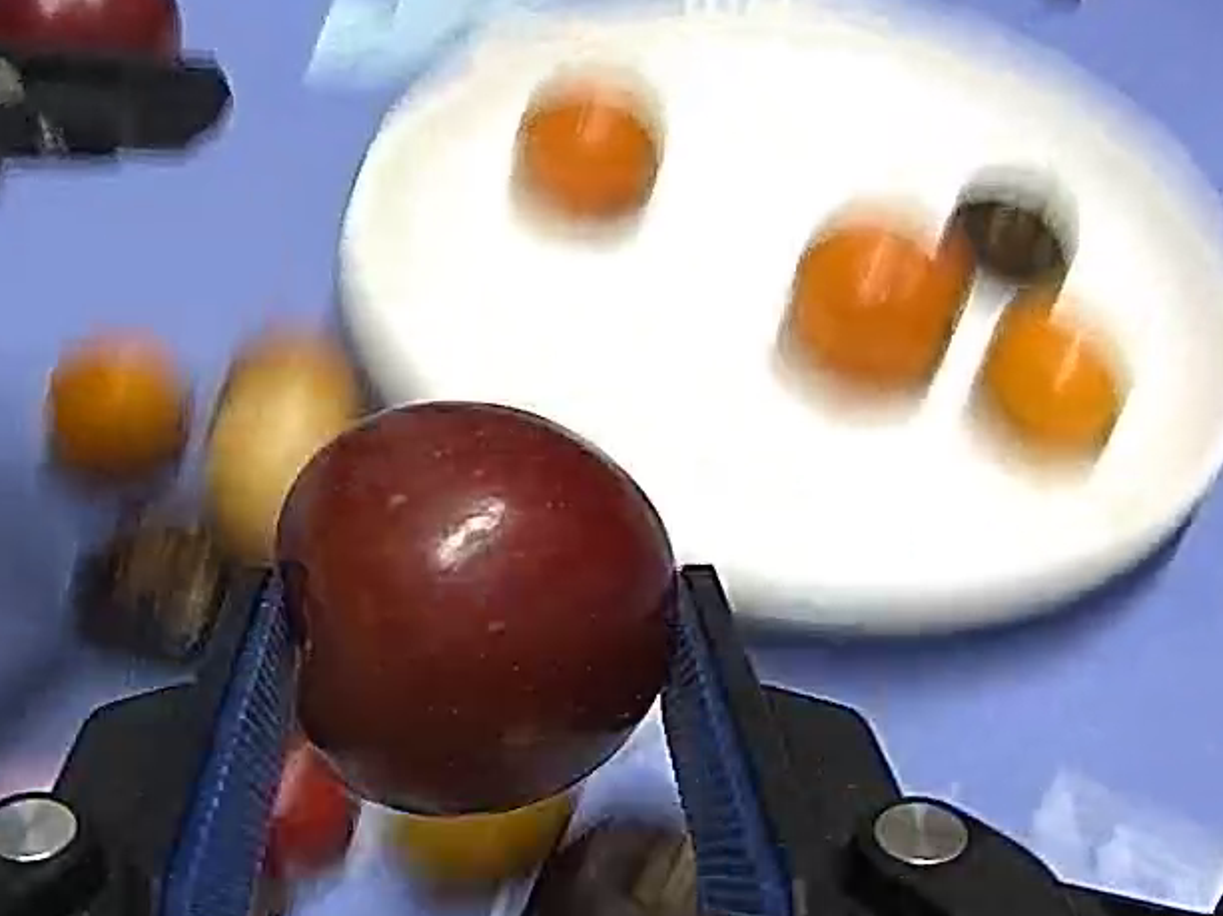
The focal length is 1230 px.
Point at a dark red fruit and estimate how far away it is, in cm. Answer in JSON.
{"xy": [477, 565], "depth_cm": 10.4}
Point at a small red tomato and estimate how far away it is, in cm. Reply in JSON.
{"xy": [312, 809], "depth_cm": 21.6}
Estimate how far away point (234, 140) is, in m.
0.431
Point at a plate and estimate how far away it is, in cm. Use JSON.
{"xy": [832, 511], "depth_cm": 28.7}
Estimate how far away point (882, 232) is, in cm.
30.5
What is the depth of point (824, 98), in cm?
41.6
